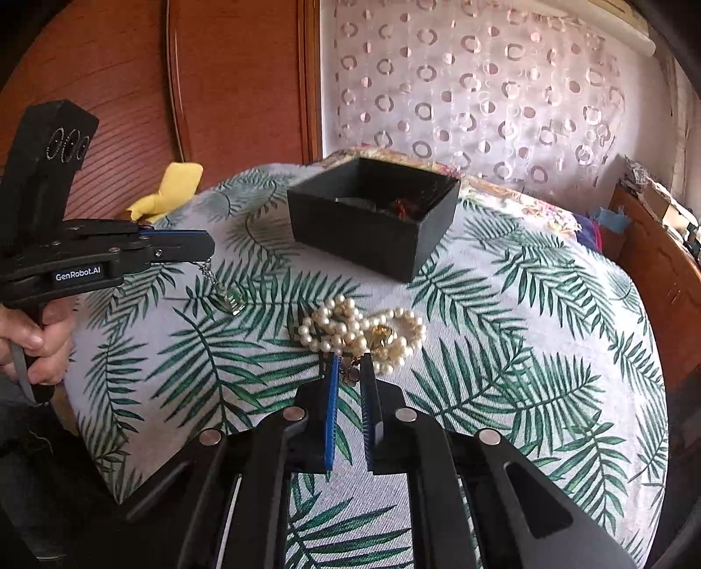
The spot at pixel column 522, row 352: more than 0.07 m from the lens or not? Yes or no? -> Yes
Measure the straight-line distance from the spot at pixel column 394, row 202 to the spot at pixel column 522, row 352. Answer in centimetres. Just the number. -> 21.6
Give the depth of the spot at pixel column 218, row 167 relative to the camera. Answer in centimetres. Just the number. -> 88.1
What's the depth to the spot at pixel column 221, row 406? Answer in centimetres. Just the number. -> 14.2
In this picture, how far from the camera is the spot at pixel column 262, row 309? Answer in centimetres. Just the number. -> 20.0
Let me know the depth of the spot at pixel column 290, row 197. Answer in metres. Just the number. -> 0.228
